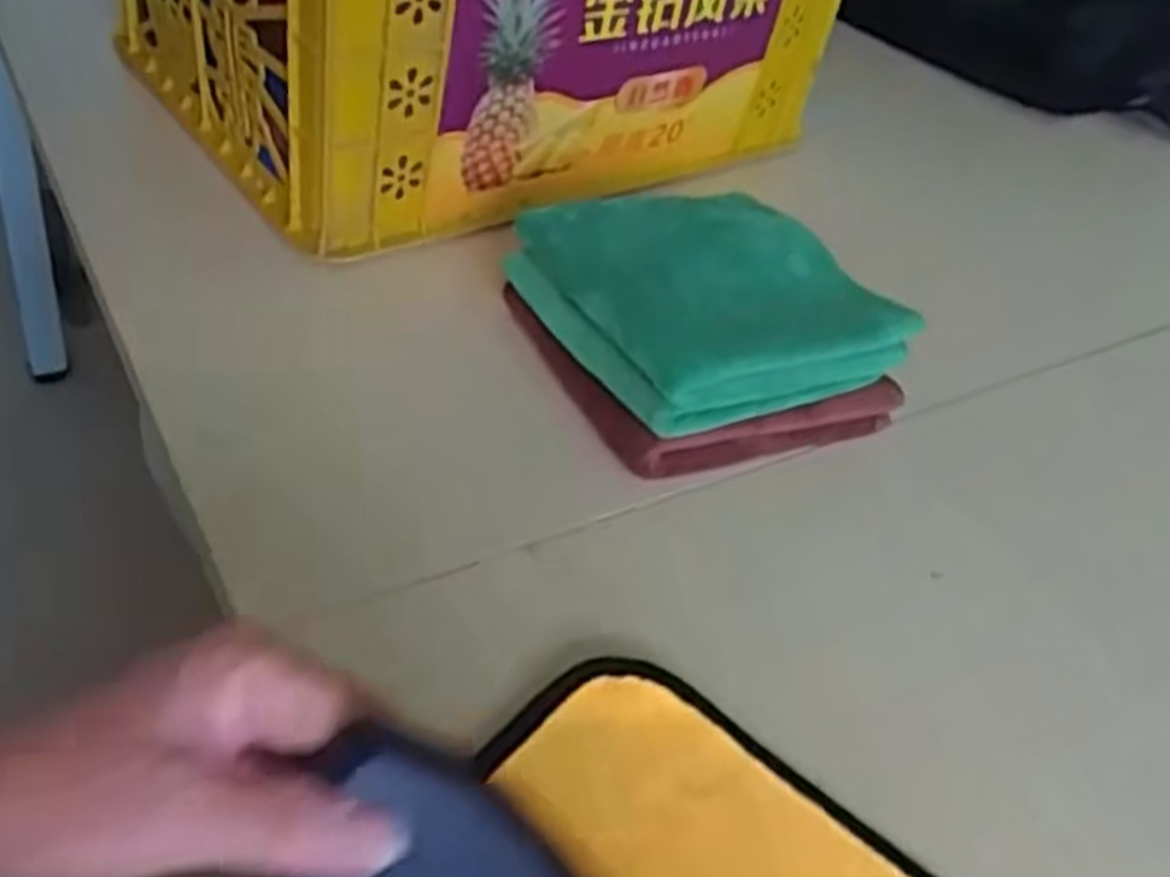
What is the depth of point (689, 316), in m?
0.567
